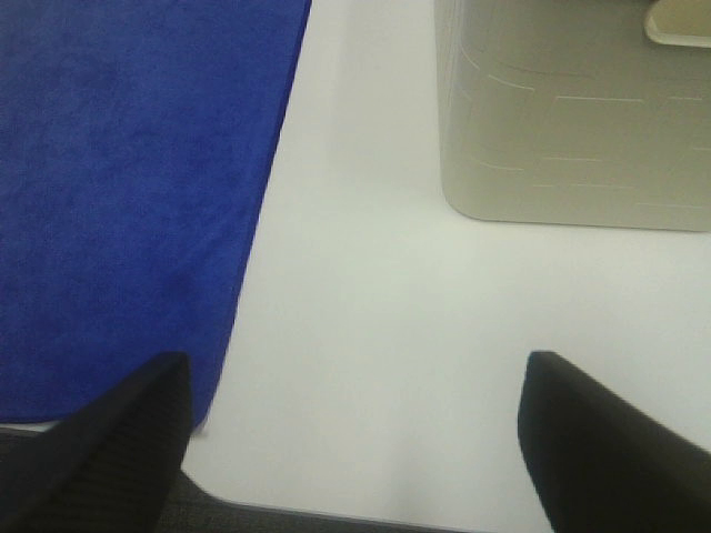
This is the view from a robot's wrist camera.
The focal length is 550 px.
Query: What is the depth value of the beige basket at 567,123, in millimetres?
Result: 310 millimetres
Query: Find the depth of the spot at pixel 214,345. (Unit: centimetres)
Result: 34.0 centimetres
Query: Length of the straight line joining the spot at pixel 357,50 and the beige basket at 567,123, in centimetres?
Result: 24.5 centimetres
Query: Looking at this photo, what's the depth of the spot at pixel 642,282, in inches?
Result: 15.0 inches
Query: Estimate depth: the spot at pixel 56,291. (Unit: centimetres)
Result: 35.6 centimetres
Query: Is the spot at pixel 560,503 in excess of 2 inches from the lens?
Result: yes
